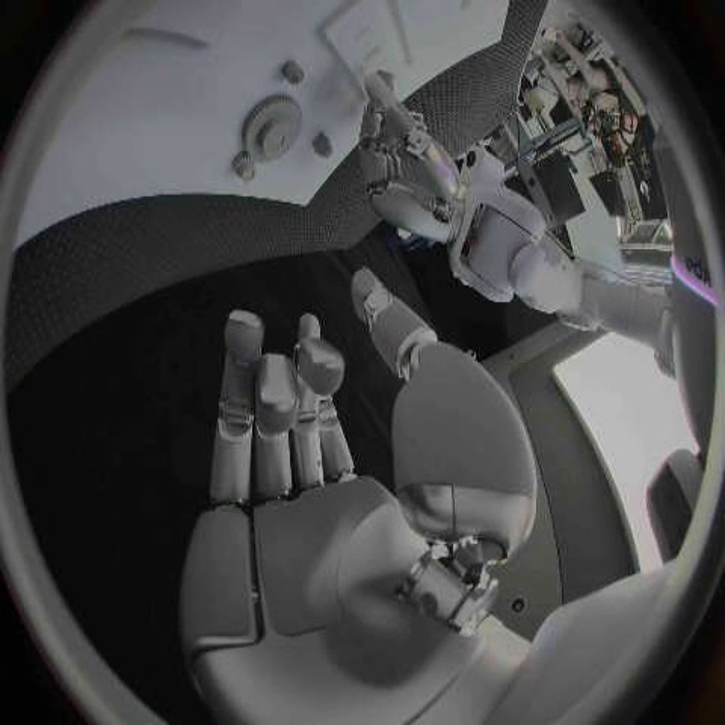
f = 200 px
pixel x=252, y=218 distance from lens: 0.245 m
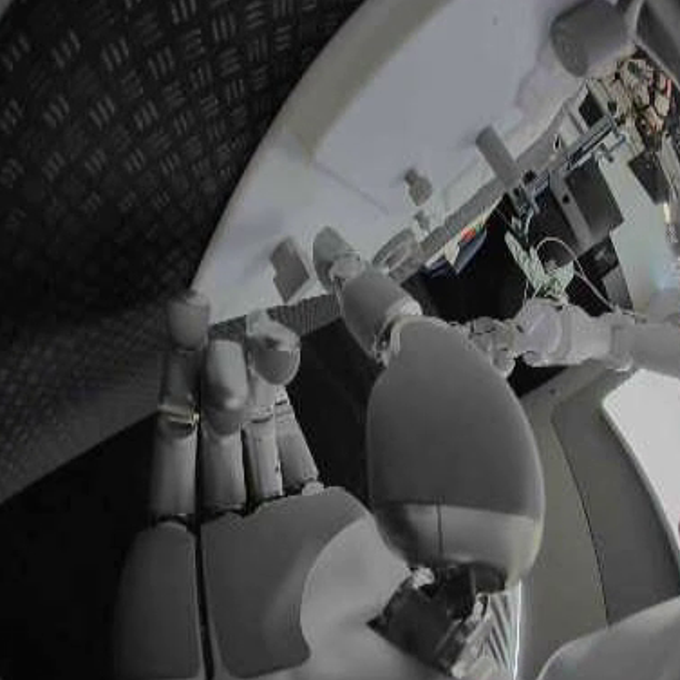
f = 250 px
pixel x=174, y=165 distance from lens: 0.061 m
